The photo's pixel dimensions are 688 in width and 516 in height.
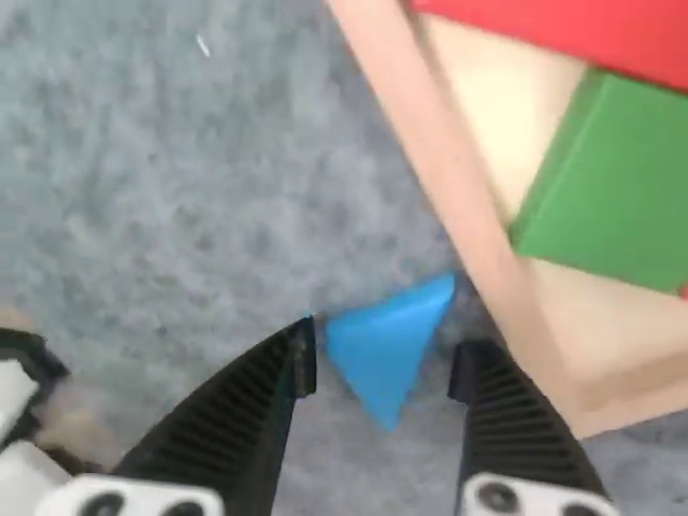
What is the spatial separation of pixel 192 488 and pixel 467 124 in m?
0.078

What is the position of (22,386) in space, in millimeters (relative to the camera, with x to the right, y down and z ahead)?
(-88, 34, 128)

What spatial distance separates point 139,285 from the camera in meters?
0.117

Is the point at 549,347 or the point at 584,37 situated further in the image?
the point at 549,347

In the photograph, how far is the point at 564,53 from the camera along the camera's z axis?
0.261 feet

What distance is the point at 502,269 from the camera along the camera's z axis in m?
0.099

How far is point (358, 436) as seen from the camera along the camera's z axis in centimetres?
13.5

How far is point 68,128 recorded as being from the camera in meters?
0.099

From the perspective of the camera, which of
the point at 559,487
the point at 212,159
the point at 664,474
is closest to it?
the point at 559,487

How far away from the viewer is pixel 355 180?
0.330ft

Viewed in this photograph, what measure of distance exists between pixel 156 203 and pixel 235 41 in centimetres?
3.9

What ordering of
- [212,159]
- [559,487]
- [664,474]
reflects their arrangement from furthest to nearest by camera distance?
1. [664,474]
2. [212,159]
3. [559,487]

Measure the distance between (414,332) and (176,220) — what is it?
0.059 metres

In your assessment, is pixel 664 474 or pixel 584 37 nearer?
pixel 584 37

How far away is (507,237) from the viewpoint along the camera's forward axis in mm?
100

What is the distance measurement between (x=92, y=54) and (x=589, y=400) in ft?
0.423

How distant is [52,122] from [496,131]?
0.089 meters

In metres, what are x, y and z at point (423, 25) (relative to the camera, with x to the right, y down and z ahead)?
(0.012, -0.041, 0.086)

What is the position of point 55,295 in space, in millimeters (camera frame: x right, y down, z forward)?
(-74, 9, 120)

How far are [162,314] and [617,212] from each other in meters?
0.103

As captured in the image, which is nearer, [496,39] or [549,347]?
[496,39]

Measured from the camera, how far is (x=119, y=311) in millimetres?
121

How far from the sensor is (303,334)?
112 mm
